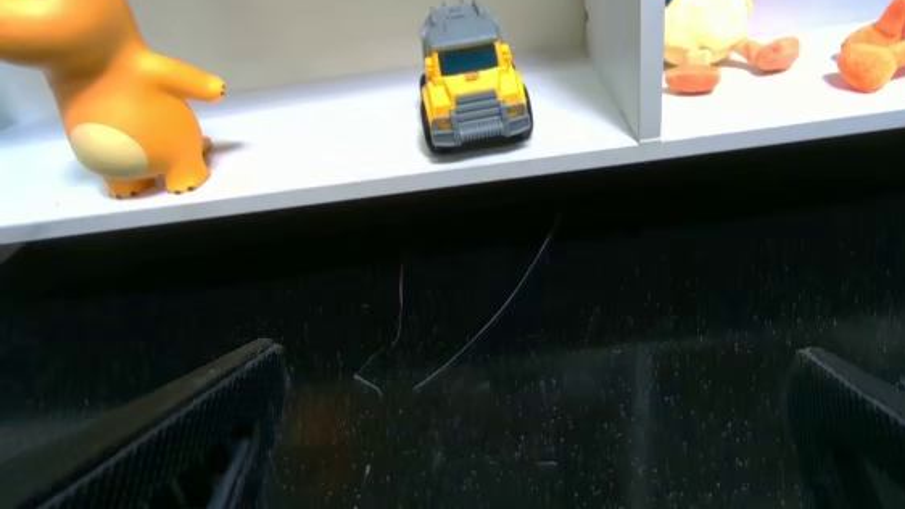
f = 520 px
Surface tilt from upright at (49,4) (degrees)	23
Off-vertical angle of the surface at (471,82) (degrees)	66
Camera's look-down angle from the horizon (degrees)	38
